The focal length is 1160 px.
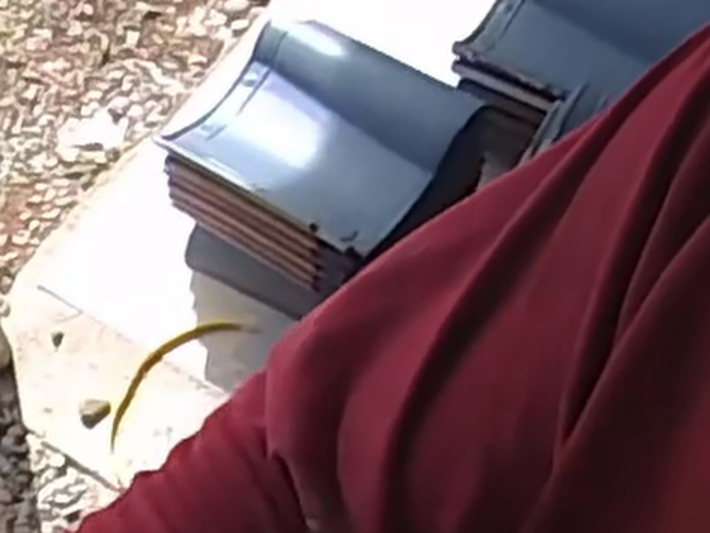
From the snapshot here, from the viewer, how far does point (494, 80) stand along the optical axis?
165.6 cm

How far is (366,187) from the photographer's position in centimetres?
152.1

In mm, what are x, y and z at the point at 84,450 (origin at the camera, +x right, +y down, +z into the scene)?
(-360, 246, 1530)

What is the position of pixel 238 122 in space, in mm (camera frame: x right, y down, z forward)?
(-157, -194, 1560)

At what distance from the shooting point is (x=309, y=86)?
62.51 inches

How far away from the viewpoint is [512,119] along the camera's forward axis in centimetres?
160.5

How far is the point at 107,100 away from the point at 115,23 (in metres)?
0.178

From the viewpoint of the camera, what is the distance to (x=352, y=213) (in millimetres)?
1492

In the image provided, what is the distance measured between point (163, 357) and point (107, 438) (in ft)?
0.441

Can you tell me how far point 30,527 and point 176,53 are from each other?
86.5 centimetres

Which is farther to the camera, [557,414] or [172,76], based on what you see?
[172,76]

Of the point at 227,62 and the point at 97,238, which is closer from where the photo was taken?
the point at 97,238

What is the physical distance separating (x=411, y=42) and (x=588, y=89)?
0.579m

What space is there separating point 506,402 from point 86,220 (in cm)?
142.3

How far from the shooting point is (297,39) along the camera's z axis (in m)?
1.583

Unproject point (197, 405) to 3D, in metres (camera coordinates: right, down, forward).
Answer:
(-0.212, 0.188, 1.560)

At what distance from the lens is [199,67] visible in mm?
1950

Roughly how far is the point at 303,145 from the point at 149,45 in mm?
538

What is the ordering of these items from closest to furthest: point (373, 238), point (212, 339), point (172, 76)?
point (373, 238), point (212, 339), point (172, 76)

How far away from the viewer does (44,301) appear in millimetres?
1627

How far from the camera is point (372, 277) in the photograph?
389mm

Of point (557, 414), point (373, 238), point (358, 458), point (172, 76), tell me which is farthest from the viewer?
point (172, 76)

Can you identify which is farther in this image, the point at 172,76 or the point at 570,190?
the point at 172,76
